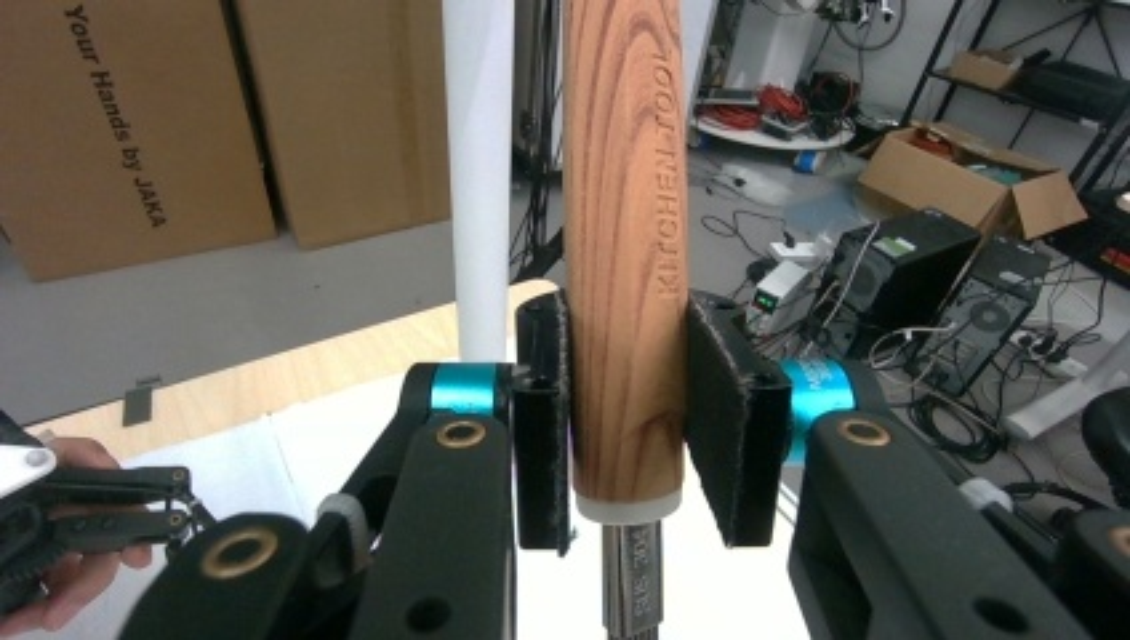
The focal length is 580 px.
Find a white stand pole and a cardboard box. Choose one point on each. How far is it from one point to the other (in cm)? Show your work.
White stand pole: at (478, 172), depth ≈ 17.1 cm
Cardboard box: at (113, 126), depth ≈ 144.7 cm
Offset across the image ≈ 119.5 cm
Depth offset = 144.7 − 17.1 = 127.6 cm
Total distance = √(offset across the image² + depth offset²) = √(119.5² + 127.6²) = 174.8 cm
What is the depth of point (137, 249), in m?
1.64
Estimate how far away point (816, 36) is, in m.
2.88
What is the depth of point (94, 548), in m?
0.26
